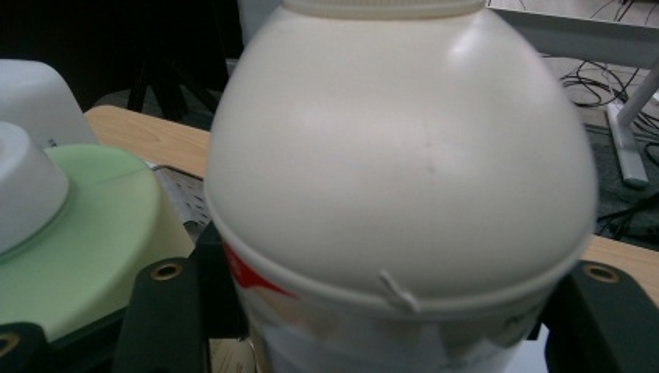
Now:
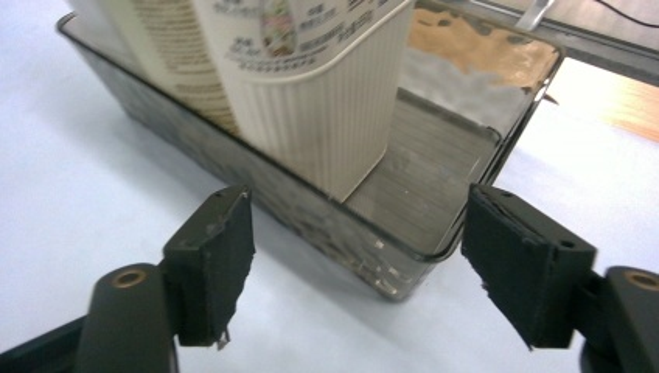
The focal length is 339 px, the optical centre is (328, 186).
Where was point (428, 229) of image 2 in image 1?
out of view
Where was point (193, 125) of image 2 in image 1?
out of view
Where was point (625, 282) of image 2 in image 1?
on the gripper
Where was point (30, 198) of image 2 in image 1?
out of view
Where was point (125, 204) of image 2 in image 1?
out of view
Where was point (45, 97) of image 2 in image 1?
out of view
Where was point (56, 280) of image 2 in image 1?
out of view
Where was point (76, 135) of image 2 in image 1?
out of view
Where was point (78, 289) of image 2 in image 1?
out of view
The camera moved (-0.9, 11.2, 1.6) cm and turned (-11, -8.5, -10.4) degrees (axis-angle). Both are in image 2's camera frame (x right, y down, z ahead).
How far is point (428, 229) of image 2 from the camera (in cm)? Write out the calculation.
Same point in image 1: out of view, so can't triangulate
Depth ~ 21.0 cm
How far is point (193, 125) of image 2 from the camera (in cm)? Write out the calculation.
Same point in image 1: out of view, so can't triangulate
Depth ~ 17.6 cm
